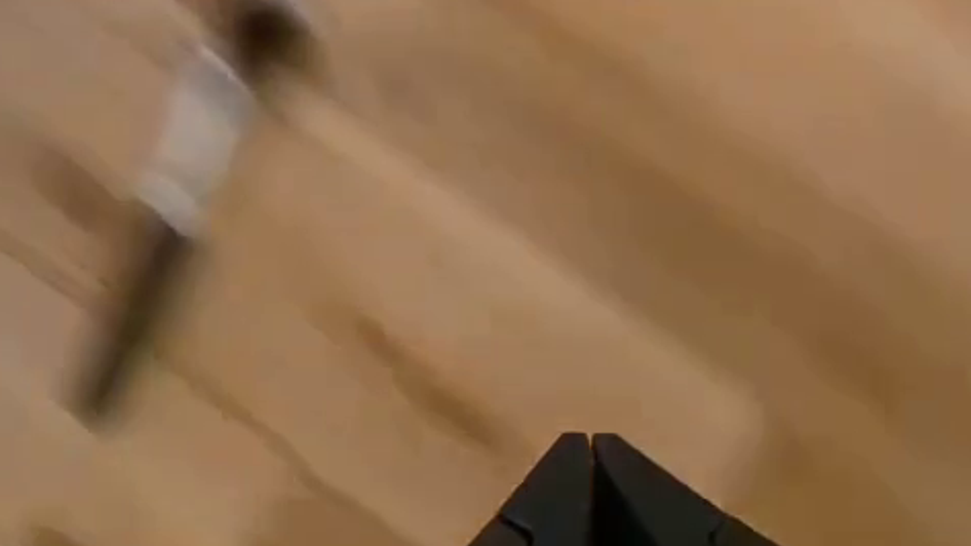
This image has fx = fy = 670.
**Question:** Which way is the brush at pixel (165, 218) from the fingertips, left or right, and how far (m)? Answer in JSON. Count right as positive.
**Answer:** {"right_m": -0.122}

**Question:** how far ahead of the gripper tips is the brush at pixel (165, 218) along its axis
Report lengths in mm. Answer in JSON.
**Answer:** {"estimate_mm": 100}

